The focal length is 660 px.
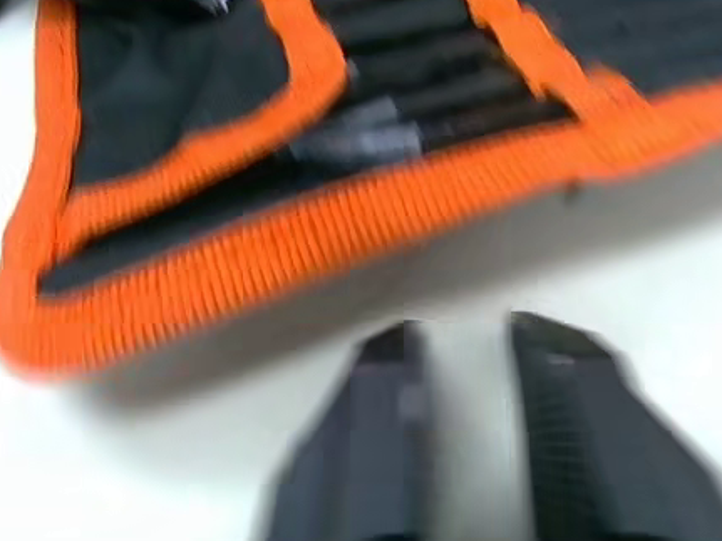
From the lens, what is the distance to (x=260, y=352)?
104 mm

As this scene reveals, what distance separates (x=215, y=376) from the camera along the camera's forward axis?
104 mm

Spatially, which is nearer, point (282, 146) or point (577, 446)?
point (577, 446)

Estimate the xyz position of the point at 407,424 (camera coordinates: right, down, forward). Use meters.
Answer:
(0.005, 0.016, 0.068)

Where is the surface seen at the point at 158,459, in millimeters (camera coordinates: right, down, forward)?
(-30, 28, 98)

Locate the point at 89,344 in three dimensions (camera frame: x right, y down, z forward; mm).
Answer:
(-35, 10, 88)

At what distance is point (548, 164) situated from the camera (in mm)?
88

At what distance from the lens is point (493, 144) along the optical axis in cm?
9.1

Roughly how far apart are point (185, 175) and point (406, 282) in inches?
1.50

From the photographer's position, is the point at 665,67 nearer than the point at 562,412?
No

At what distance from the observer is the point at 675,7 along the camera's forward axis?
0.116m

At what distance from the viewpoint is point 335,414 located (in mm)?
72

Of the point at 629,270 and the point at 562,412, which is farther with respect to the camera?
the point at 629,270

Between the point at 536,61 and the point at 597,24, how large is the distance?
0.016m

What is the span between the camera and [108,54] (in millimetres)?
138

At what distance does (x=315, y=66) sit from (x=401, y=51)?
16 millimetres

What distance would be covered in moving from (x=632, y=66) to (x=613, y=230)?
27 millimetres

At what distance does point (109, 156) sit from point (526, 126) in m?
0.071

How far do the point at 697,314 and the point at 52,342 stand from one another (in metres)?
0.095

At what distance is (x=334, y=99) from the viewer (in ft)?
0.359

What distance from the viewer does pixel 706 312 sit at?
0.100m
